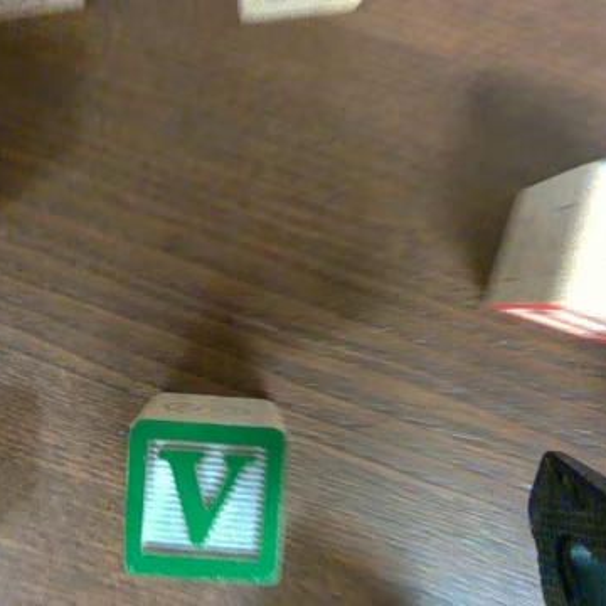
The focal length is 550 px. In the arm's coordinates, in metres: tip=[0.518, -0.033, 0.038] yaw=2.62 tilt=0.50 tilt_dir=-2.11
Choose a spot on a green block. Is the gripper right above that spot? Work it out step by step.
Green block: pixel (206, 482)
Going straight down, the gripper lands at: (232, 484)
Offset right in the image ~ -0.005 m
Offset up in the image ~ 0.001 m
Image right, in the arm's axes = (cos(yaw), sin(yaw)) = (cos(2.62), sin(2.62)) = (-0.867, 0.498)
Image up, in the arm's axes = (-sin(yaw), cos(yaw)) = (-0.498, -0.867)
Move = offset right * image right + offset up * image up = -0.005 * (-0.867, 0.498) + 0.001 * (-0.498, -0.867) = (0.004, -0.003) m
Target = tip + move = (0.518, -0.033) + (0.004, -0.003) = (0.522, -0.036) m
Distance to move = sqrt(0.004**2 + (-0.003)**2) = 0.005 m
Lined up (within 0.02 m)? 0.005 < 0.02, so yes
